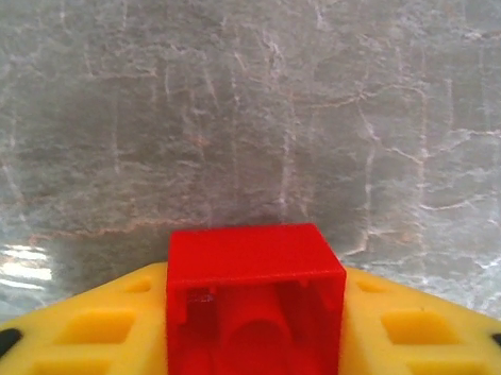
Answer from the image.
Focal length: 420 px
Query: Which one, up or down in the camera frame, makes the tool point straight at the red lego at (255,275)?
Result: up
